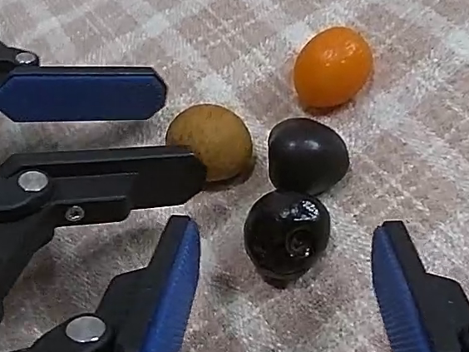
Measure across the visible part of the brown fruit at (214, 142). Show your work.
True size: about 2.9 cm
Edges: (185, 110), (245, 177)
Apparent size = sqrt((245 - 185)^2 + (177 - 110)^2) = 90 px
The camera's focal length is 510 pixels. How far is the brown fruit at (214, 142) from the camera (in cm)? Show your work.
Distance = focal length * true size / apparent size = 510 * 2.9 / 90 = 16.4 cm
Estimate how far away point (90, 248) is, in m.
0.158
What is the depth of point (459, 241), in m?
0.138
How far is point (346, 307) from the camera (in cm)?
13.5
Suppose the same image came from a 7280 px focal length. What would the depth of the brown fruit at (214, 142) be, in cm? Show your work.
Distance = focal length * true size / apparent size = 7280 * 2.9 / 90 = 234.6 cm
